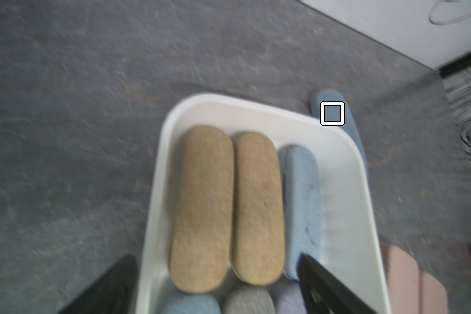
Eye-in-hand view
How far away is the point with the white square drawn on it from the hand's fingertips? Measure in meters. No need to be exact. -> 0.30
